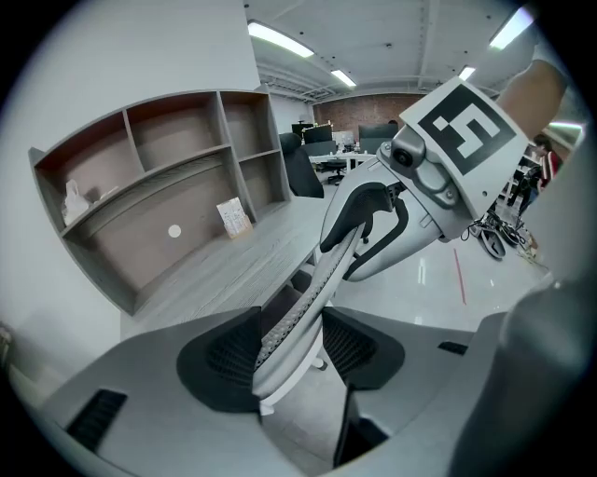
Query: Estimate the distance from the camera to pixel (326, 131). Measure in inches. Answer in JSON.
Result: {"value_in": 84}
Query: Estimate the distance from the camera to pixel (225, 278). Measure in inches. Answer in JSON.
Result: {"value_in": 15}
Query: Estimate the distance from the camera to pixel (196, 258). Measure in inches. Answer in JSON.
Result: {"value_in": 19}
Query: Estimate the distance from the camera to pixel (276, 362). Measure in inches. Answer in JSON.
Result: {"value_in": 3}
Query: Estimate the distance from the camera to pixel (311, 121). Measure in inches. Answer in JSON.
Result: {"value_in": 175}
Query: Estimate the distance from the camera to pixel (242, 194). Measure in inches. Answer in JSON.
Result: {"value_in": 22}
Query: what is distance of pixel (340, 208) to the camera
Measure in inches. Answer in JSON.
Result: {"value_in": 5}
